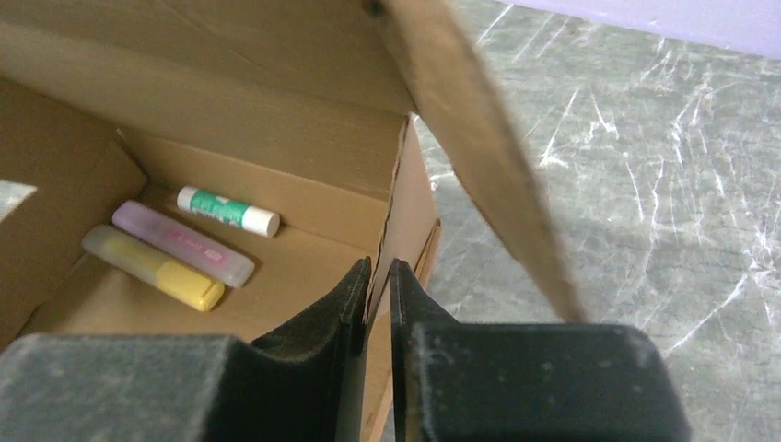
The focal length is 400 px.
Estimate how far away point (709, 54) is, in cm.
40.2
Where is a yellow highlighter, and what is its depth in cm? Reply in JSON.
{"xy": [136, 258], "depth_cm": 29.5}
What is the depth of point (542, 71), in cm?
39.5
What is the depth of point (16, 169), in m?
0.248
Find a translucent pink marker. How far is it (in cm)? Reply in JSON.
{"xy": [145, 223], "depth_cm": 30.6}
